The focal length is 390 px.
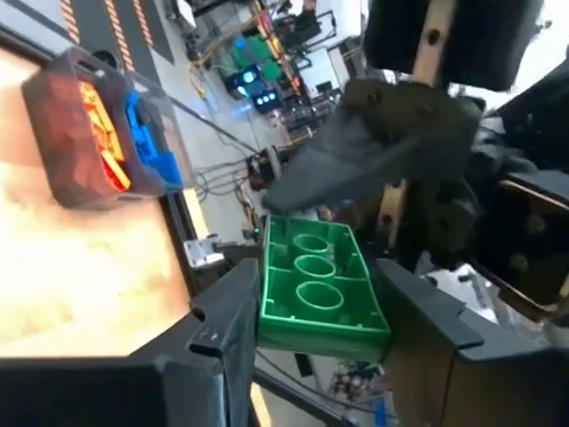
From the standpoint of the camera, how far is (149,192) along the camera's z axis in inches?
23.01

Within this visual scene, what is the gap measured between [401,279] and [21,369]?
76mm

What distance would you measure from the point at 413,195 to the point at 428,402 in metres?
0.129

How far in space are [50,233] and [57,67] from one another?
205 millimetres

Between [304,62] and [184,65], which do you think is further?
[304,62]

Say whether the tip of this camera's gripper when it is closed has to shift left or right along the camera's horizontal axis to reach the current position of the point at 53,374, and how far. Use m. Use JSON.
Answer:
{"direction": "left", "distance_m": 0.028}

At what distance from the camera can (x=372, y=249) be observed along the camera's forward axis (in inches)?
7.53

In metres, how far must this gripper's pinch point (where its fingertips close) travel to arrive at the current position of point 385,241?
0.091

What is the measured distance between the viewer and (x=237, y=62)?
4.874 m

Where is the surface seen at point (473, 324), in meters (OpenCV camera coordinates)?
(0.034, 0.020, 0.069)

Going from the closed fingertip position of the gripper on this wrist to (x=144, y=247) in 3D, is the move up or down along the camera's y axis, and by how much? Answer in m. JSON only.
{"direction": "down", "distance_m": 0.035}

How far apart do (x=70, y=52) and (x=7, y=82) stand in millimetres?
83

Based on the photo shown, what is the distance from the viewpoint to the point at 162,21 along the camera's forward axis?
11.829 feet

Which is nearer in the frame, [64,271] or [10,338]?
[10,338]

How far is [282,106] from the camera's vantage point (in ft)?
17.558

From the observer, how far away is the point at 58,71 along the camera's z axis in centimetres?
46.3

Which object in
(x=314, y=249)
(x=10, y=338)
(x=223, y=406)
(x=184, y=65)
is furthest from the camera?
(x=184, y=65)

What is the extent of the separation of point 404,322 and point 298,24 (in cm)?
519.3

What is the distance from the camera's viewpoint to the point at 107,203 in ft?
1.700

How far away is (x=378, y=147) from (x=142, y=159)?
53.9cm

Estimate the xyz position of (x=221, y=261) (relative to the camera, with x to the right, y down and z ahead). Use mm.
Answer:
(-130, 98, 781)

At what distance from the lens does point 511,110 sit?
0.220m

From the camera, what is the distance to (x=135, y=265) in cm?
58.1

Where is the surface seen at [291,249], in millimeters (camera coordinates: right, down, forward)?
(2, 12, 124)

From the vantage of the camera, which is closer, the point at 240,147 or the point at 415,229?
the point at 415,229

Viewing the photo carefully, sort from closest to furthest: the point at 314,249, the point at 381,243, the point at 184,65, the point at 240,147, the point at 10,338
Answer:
the point at 314,249 → the point at 381,243 → the point at 10,338 → the point at 184,65 → the point at 240,147

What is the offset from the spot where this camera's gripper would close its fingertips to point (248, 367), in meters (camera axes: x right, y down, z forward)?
(-0.015, 0.014, -0.024)
